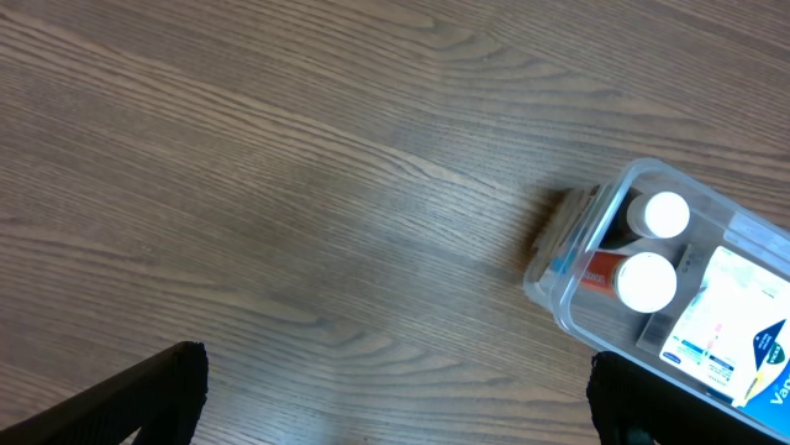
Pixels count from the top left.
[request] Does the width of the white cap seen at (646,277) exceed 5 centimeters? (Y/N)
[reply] N
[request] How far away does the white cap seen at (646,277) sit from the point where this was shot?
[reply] Roughly 22.4 centimeters
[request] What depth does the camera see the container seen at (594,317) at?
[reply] Roughly 36.8 centimeters
